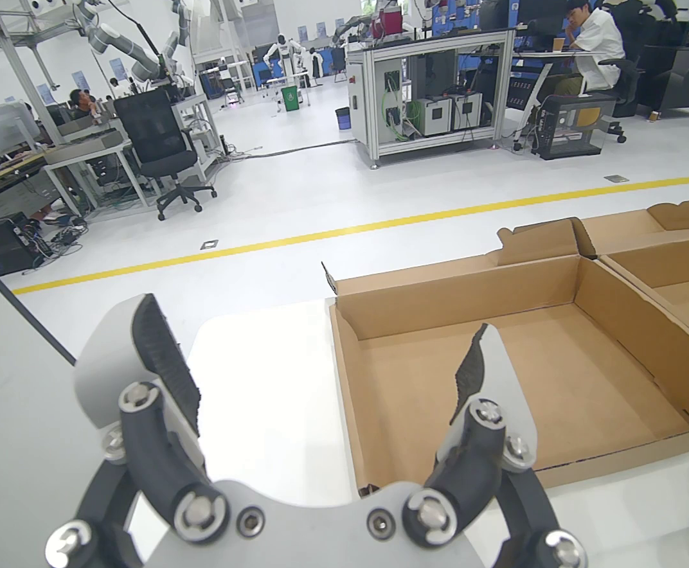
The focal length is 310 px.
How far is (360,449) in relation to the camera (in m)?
0.221

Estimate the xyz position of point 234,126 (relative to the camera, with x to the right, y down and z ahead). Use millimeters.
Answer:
(-1858, -2657, 5185)

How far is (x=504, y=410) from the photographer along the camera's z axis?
0.088 m

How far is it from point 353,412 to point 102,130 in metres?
4.216

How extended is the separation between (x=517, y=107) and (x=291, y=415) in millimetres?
3616

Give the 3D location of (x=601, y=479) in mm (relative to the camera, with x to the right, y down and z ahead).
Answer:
(215, 162, 245)

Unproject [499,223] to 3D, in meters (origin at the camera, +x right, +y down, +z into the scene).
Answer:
(0.964, -0.373, 2.021)

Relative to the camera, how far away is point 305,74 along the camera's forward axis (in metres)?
6.019

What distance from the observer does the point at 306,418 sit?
0.329 meters

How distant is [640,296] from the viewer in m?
0.323

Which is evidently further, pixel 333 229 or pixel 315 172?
pixel 315 172

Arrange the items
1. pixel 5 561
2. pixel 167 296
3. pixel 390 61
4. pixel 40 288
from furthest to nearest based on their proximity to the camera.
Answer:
pixel 390 61
pixel 40 288
pixel 167 296
pixel 5 561

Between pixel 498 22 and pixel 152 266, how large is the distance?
3661 mm

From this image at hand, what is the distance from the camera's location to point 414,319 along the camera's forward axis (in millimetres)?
404

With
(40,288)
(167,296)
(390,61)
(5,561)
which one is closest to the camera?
(5,561)

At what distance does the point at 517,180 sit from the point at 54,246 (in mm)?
4213

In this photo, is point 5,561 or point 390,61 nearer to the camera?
point 5,561

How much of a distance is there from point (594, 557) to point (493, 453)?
251 millimetres

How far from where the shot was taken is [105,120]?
3233 mm

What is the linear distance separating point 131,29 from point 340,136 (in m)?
2.672

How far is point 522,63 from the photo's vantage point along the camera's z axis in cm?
296.2

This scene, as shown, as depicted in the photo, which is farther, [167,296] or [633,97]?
[633,97]

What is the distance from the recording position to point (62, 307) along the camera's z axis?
1.907 m
